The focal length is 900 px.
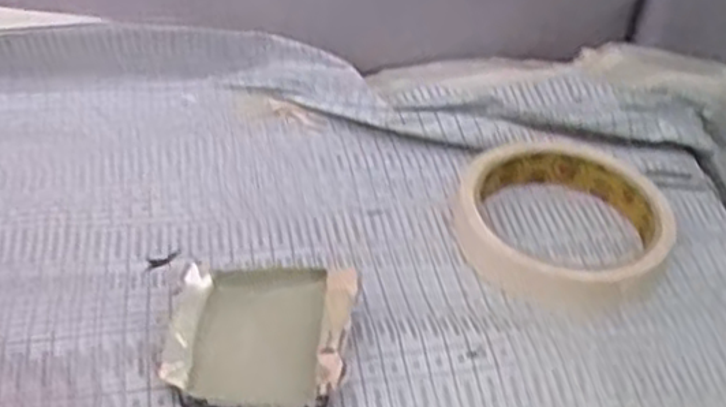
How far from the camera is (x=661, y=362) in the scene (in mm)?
330

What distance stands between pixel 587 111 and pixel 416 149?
0.283ft

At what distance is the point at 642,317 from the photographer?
0.346 m

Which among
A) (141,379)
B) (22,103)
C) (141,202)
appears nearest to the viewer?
(141,379)

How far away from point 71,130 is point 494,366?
8.96 inches

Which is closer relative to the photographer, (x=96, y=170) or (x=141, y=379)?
(x=141, y=379)

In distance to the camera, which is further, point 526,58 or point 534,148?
point 526,58

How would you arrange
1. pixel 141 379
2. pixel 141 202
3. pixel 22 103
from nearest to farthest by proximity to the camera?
pixel 141 379
pixel 141 202
pixel 22 103

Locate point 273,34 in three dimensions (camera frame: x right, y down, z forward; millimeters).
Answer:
(-43, -82, 440)

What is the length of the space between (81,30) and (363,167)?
142 millimetres

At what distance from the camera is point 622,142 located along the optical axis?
43.7 centimetres

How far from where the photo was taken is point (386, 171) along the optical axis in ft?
1.359

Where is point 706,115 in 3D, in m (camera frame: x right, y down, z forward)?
(0.181, -0.047, 0.470)

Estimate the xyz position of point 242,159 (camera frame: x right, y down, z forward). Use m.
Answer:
(-0.056, -0.020, 0.416)

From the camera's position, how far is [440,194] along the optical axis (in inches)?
16.12

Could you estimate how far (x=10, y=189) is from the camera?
1.271 feet

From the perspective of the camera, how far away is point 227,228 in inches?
15.02

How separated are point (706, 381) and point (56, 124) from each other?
30.4cm

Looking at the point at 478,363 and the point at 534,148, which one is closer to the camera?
the point at 478,363

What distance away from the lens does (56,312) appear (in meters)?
0.335

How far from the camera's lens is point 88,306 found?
0.338 metres

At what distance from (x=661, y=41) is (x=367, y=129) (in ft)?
0.579

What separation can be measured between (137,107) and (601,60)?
235 millimetres
